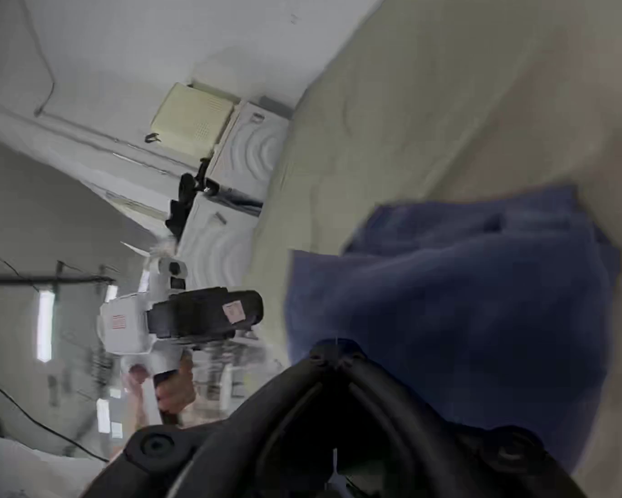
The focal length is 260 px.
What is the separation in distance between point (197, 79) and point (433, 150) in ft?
5.933

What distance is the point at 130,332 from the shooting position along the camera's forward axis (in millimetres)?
231

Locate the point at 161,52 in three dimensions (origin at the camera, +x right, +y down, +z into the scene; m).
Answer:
(-0.991, -1.199, 1.138)

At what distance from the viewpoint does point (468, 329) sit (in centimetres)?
10.7

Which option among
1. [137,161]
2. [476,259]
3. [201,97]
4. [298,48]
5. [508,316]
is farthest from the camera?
[137,161]

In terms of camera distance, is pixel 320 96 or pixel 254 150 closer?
pixel 320 96

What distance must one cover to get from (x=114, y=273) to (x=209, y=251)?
4408mm

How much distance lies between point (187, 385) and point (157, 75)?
6.532 ft

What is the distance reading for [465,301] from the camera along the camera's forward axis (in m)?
0.112

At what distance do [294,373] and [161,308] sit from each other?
202 millimetres

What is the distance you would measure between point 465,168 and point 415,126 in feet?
0.307

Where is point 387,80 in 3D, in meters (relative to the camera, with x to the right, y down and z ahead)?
(0.105, -0.239, 0.302)

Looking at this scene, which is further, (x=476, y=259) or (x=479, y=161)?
(x=479, y=161)

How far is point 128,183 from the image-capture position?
1.837 m

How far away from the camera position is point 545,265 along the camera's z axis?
0.268ft

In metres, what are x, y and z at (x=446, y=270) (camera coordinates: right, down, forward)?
(0.070, 0.012, 0.123)

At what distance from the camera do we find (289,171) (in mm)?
777

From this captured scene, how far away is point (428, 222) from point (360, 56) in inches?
21.69

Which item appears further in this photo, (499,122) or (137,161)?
(137,161)

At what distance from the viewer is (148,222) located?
3.009 metres

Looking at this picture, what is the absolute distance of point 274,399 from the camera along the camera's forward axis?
70 millimetres

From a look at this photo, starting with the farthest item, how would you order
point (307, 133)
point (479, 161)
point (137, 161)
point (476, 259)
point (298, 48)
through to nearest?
point (137, 161) → point (298, 48) → point (307, 133) → point (479, 161) → point (476, 259)

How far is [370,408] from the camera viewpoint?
0.224 feet
